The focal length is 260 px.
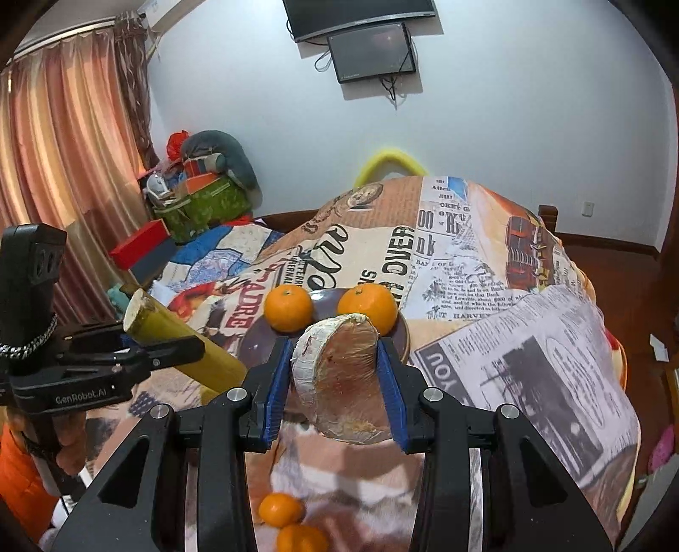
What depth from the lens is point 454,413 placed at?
0.065 meters

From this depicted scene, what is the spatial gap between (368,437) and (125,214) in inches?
74.83

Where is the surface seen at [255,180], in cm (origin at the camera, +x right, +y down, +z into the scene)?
(-50.1, -65.9, 157.3)

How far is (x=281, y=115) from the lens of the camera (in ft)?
4.248

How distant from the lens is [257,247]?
0.965m

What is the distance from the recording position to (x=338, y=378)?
10.6 cm

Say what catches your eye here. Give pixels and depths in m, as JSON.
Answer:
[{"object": "plastic-wrapped pomelo wedge", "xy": [342, 378], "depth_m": 0.107}, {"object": "yellow stick", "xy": [207, 359], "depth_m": 0.173}]

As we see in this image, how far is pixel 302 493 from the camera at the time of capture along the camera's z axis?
0.531ft

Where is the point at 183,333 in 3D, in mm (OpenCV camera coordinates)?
(-109, 38, 168)

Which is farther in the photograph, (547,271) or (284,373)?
(547,271)

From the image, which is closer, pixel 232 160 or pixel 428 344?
pixel 428 344

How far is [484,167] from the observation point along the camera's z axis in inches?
44.14

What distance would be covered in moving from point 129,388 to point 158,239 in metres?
1.119

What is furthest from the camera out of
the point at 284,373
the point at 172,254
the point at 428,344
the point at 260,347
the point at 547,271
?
the point at 172,254

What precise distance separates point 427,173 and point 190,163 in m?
1.439

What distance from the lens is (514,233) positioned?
41.9 cm

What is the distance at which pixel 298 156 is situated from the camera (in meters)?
1.445

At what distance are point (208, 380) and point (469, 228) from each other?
1.618 feet
